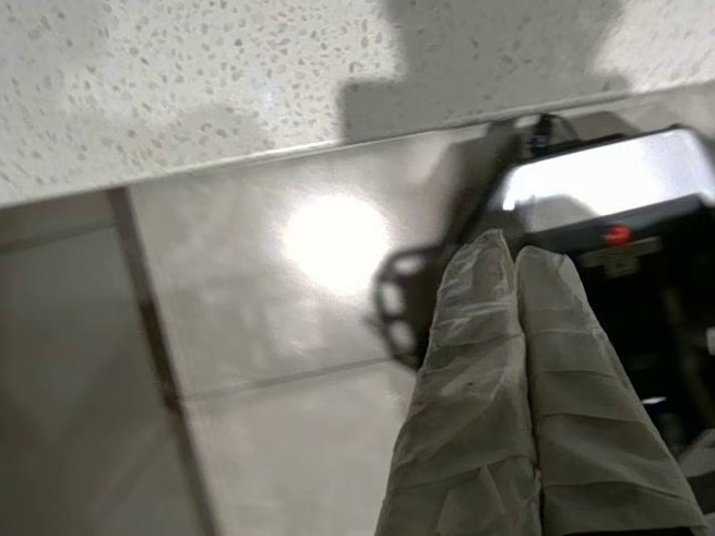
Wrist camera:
### What's the camera depth reading for the point at column 162, row 104?
(1) 0.314 metres (2) 0.185 metres
(1) 0.314 metres

### What's the camera depth reading for the point at column 209, row 240?
(1) 4.601 metres (2) 1.153 metres (3) 0.577 metres (4) 2.303 metres
(2) 1.153 metres

### What's the camera depth reading for the point at column 278, row 453?
(1) 1.231 metres (2) 0.837 metres
(1) 1.231 metres

### What's the camera depth reading for the point at column 501, row 310?
(1) 0.112 metres (2) 0.341 metres (3) 0.235 metres (4) 0.162 metres
(1) 0.112 metres

### What's the camera depth reading for the point at column 230, row 424?
(1) 1.217 metres (2) 2.084 metres
(1) 1.217 metres

### What's the camera depth reading for the point at column 301, row 528?
(1) 0.616 metres (2) 1.275 metres (3) 0.887 metres
(2) 1.275 metres

### Guess how far the point at column 332, row 212 is from the lens.
(1) 1.655 metres (2) 2.389 metres (3) 3.450 metres (4) 1.146 metres
(4) 1.146 metres

### Measure the straight-line distance from the point at column 501, row 310 to the point at column 209, row 240.
(1) 1.579 metres (2) 2.325 metres (3) 1.072 metres
(3) 1.072 metres

